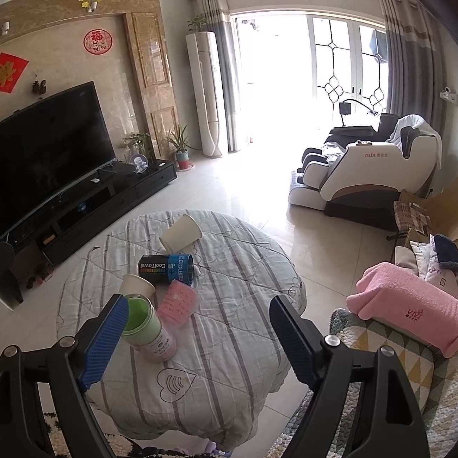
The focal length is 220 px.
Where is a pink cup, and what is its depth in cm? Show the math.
Location: (178, 303)
Edges: (162, 299), (191, 315)
Span in the image = sqrt((191 - 162)**2 + (315 - 299)**2) = 33 px
Physical span ~ 5.8 cm
Distance = focal length * physical span / span in the image = 220 * 5.8 / 33 = 38.7 cm
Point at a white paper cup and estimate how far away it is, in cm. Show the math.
Location: (181, 232)
Edges: (164, 246), (196, 223)
Span in the image = sqrt((196 - 164)**2 + (246 - 223)**2) = 39 px
Physical span ~ 9.5 cm
Distance = focal length * physical span / span in the image = 220 * 9.5 / 39 = 53.6 cm
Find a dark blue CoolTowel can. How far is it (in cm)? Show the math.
Location: (167, 267)
Edges: (165, 254), (165, 284)
Span in the image = 284 - 254 = 30 px
Physical span ~ 6.1 cm
Distance = focal length * physical span / span in the image = 220 * 6.1 / 30 = 44.7 cm
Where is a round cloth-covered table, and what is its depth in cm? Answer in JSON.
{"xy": [237, 355], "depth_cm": 33.3}
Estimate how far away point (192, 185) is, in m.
2.220
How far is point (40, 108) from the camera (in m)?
1.112
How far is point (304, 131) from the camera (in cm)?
242.8
